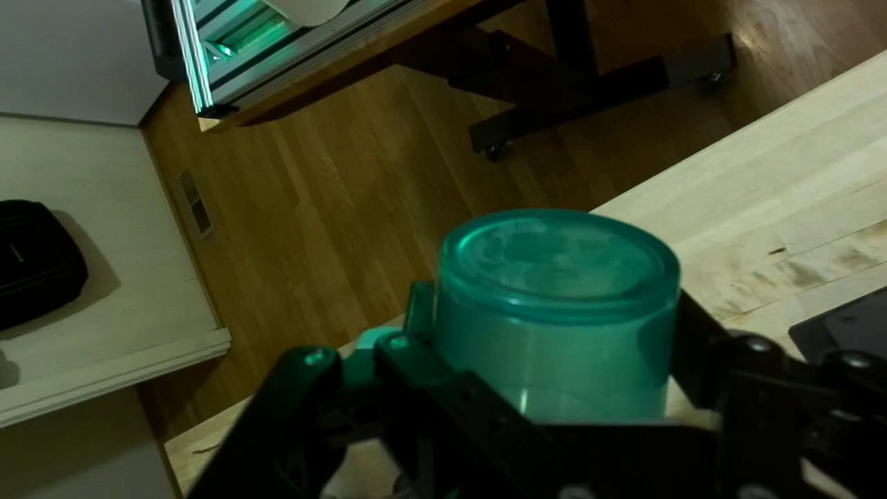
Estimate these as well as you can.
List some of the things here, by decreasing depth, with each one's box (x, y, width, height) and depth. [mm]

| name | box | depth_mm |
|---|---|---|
| floor vent | [179, 169, 35, 69] | 2365 |
| black bag | [0, 200, 88, 130] | 1878 |
| black rolling table stand | [394, 0, 343, 162] | 942 |
| black electronic device | [141, 0, 47, 82] | 673 |
| black electronic device | [789, 287, 98, 77] | 292 |

